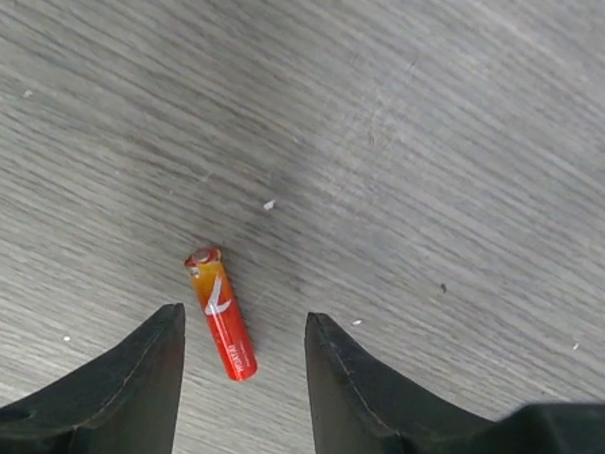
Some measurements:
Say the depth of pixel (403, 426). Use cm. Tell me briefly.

7.0 cm or so.

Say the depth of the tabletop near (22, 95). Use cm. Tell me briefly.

13.1 cm or so.

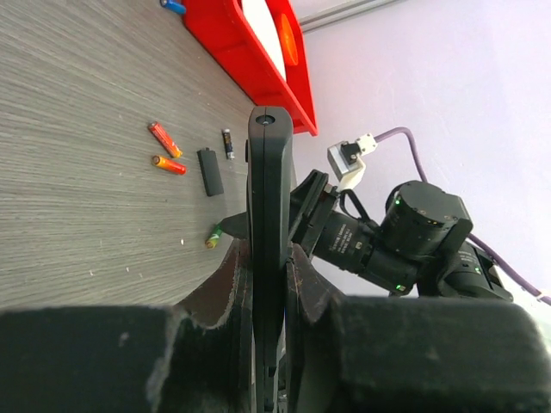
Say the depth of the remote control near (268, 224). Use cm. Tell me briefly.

10.1 cm or so.

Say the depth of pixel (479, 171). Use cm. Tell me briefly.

75.5 cm or so.

